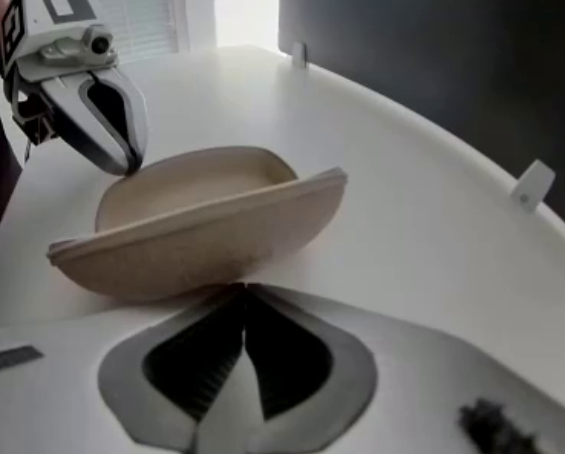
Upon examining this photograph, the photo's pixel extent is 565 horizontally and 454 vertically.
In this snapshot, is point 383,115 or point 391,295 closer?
point 391,295

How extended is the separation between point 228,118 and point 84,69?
204 mm

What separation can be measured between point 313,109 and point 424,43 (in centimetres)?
20.0

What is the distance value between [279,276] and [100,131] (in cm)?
17.7

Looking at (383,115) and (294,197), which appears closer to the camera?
(294,197)

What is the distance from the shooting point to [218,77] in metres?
0.413

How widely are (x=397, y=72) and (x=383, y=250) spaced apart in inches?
11.98

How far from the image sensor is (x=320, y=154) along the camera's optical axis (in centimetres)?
26.6

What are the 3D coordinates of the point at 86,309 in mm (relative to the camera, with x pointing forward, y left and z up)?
(135, 137, -68)

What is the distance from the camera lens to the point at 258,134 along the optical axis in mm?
283

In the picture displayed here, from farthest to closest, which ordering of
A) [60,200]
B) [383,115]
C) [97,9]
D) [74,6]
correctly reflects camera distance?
1. [383,115]
2. [60,200]
3. [97,9]
4. [74,6]

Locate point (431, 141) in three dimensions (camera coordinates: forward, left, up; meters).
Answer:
(0.303, -0.224, 0.114)

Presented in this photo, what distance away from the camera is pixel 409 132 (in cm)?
31.3

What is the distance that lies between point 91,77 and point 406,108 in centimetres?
43.1

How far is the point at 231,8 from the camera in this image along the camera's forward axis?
538mm

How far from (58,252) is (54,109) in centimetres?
13.4

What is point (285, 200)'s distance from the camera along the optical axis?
11.0 cm

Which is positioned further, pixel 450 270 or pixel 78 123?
pixel 450 270

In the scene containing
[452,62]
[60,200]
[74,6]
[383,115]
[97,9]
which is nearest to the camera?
[74,6]

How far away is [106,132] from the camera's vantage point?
137 mm

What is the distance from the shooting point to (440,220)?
0.708ft

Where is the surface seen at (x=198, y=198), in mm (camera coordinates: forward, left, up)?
(182, 70, 22)

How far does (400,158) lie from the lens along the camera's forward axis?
0.891 ft
